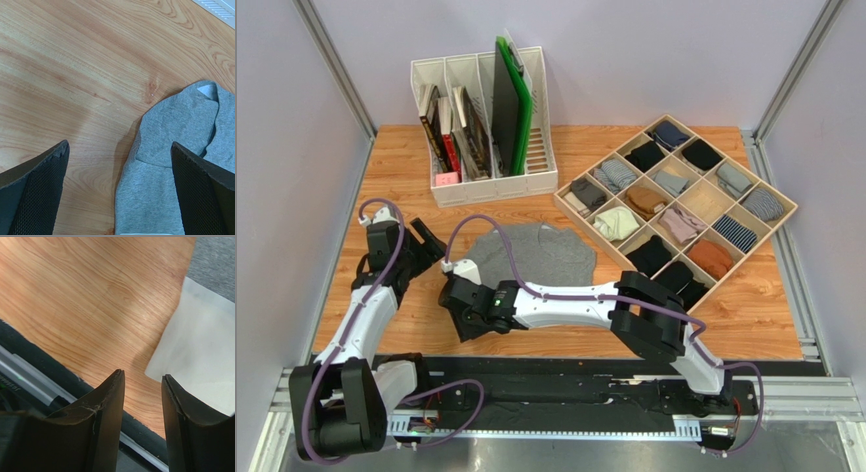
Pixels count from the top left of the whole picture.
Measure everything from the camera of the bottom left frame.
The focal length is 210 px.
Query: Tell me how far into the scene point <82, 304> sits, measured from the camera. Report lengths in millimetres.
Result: I'd estimate 164 mm.
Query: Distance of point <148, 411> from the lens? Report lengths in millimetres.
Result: Depth: 177 mm.
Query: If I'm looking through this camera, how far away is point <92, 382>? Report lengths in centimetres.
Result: It's about 18.6 cm away.
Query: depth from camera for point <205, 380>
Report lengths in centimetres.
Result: It's 15.1 cm away.
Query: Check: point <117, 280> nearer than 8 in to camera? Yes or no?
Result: Yes.
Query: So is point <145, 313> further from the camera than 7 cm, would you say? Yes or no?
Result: Yes.
